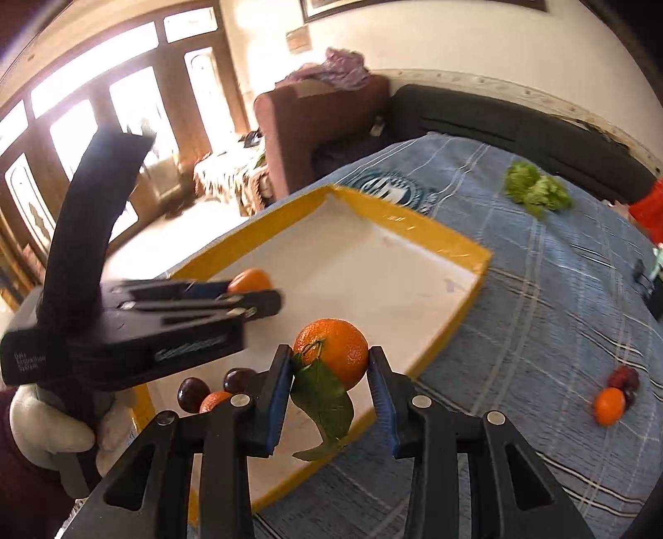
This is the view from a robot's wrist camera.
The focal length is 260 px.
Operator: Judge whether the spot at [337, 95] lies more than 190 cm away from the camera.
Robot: No.
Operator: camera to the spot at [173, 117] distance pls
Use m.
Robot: 1.975 m.
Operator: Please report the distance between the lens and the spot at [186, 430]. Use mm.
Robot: 63 mm.
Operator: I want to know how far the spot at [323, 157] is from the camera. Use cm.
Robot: 125.3 cm.
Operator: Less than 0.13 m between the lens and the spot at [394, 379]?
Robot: Yes.
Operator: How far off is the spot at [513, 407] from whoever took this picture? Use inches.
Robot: 5.6 in.
